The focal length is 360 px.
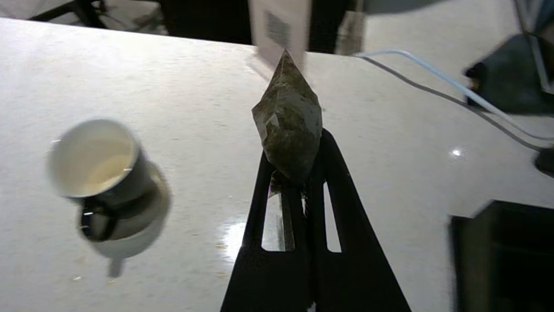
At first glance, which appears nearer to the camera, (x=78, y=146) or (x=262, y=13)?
(x=78, y=146)

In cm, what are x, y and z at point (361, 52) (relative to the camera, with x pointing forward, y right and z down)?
(52.7, 12.3, -15.0)

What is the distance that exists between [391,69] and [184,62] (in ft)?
0.97

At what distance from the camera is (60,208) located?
422 mm

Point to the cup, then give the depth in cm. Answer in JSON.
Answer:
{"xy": [97, 165], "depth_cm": 38.6}

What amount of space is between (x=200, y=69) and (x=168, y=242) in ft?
0.83

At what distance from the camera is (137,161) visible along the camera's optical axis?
36.3 centimetres

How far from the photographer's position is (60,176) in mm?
352

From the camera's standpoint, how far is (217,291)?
36.8 centimetres

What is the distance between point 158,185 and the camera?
43.3 cm

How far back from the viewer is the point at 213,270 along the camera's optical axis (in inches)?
14.91

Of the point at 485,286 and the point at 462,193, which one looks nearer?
the point at 485,286

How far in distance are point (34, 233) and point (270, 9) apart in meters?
0.38

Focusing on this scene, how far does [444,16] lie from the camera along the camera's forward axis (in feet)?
1.81

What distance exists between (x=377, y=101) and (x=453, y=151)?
111 mm

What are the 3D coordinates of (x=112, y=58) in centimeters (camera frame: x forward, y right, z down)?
(54.5, -25.0, -14.9)

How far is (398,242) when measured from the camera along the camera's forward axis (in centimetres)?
38.3

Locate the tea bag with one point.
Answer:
(289, 125)

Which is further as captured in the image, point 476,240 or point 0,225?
point 0,225
